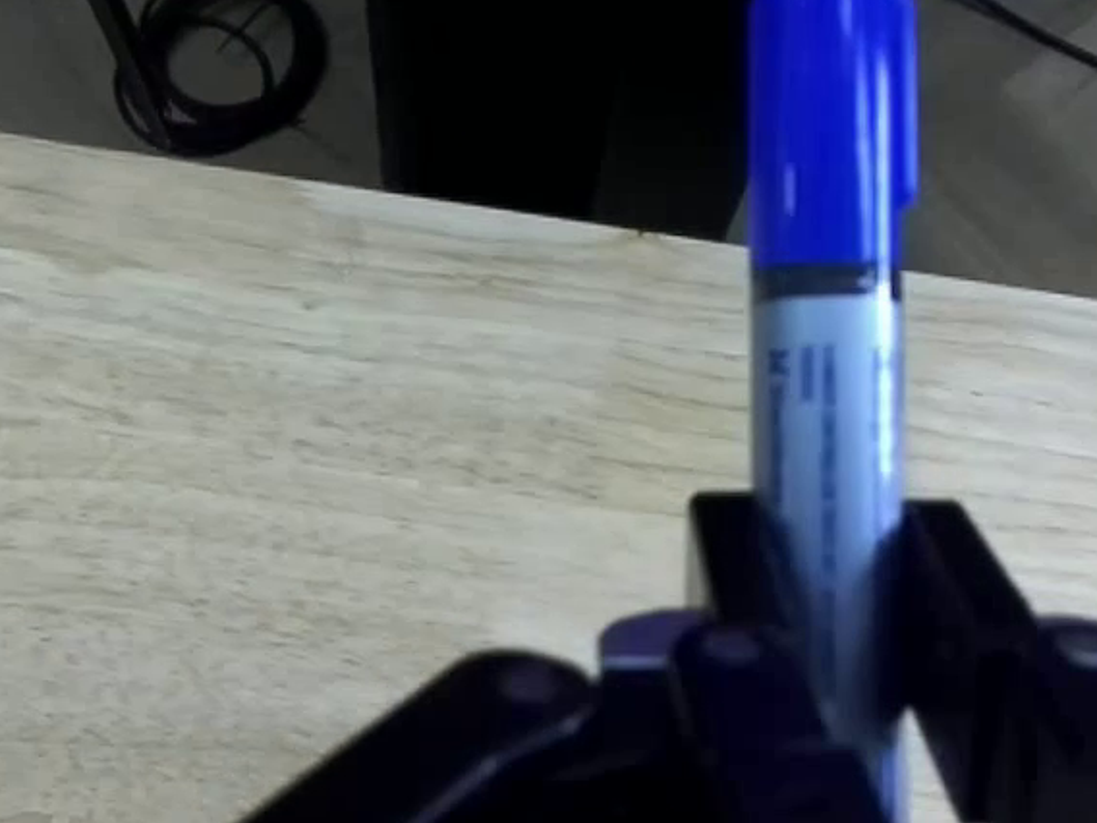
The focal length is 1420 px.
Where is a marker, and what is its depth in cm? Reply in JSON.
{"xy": [835, 12], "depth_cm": 16.3}
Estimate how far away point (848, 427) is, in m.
0.161
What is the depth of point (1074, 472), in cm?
41.2
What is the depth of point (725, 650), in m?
0.127
